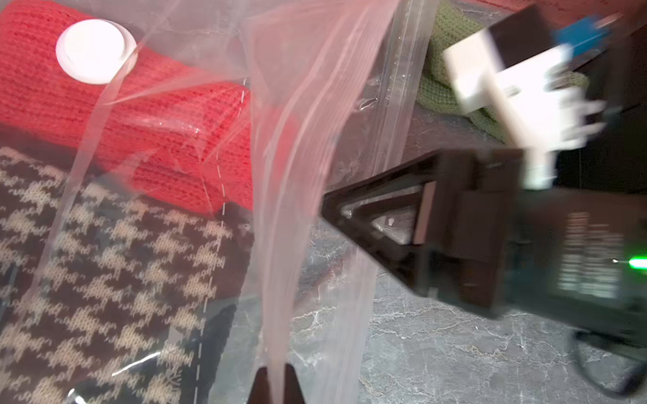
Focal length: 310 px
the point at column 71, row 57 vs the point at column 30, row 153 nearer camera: the point at column 30, row 153
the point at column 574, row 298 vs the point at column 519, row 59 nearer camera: the point at column 574, row 298
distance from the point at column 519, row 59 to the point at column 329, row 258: 173 mm
